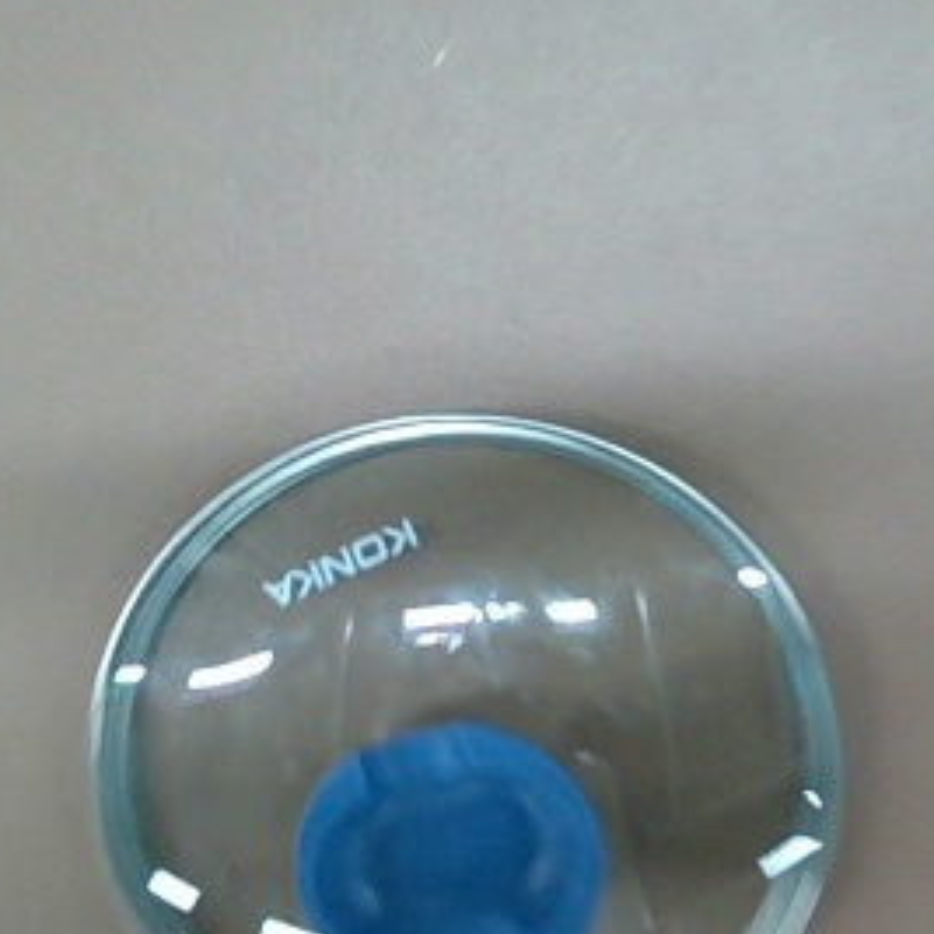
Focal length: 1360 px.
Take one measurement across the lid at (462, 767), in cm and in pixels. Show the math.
Actual span ≈ 16.7 cm
Edges: (96, 767), (837, 767)
Apparent span = 837 − 96 = 741 px
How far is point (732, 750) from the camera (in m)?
0.31
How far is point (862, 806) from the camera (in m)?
0.32
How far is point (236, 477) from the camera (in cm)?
29.8
